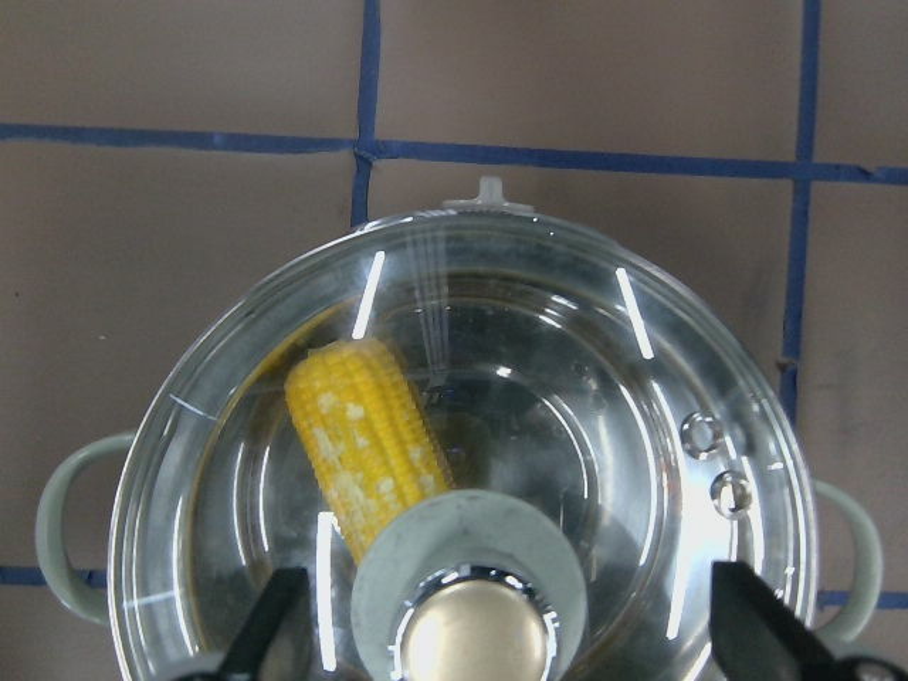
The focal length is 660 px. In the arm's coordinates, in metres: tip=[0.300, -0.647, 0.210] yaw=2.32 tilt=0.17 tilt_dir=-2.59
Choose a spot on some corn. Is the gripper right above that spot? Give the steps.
Corn: at (376, 460)
Where the gripper would land: (500, 564)
Offset right in the picture: about -0.040 m
Offset up in the picture: about 0.017 m
Picture right, in the arm's axes = (cos(yaw), sin(yaw)) = (cos(2.32), sin(2.32)) = (-0.681, 0.732)
Picture up, in the arm's axes = (-sin(yaw), cos(yaw)) = (-0.732, -0.681)
Move = offset right * picture right + offset up * picture up = -0.040 * (-0.681, 0.732) + 0.017 * (-0.732, -0.681) = (0.015, -0.041) m
Goal = tip + move = (0.300, -0.647) + (0.015, -0.041) = (0.315, -0.688) m
Distance to move = sqrt(0.015^2 + (-0.041)^2) = 0.044 m
Lined up (within 0.02 m)? 0.044 >= 0.02, so no
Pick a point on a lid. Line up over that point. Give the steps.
Lid: at (582, 390)
Where the gripper would land: (500, 564)
Offset right in the picture: about 0.050 m
Offset up in the picture: about 0.042 m
Picture right, in the arm's axes = (cos(yaw), sin(yaw)) = (cos(2.32), sin(2.32)) = (-0.681, 0.732)
Picture up, in the arm's axes = (-sin(yaw), cos(yaw)) = (-0.732, -0.681)
Move = offset right * picture right + offset up * picture up = 0.050 * (-0.681, 0.732) + 0.042 * (-0.732, -0.681) = (-0.065, 0.008) m
Goal = tip + move = (0.300, -0.647) + (-0.065, 0.008) = (0.235, -0.639) m
Distance to move = sqrt((-0.065)^2 + 0.008^2) = 0.065 m
Already lined up (within 0.02 m)? 0.065 >= 0.02, so no
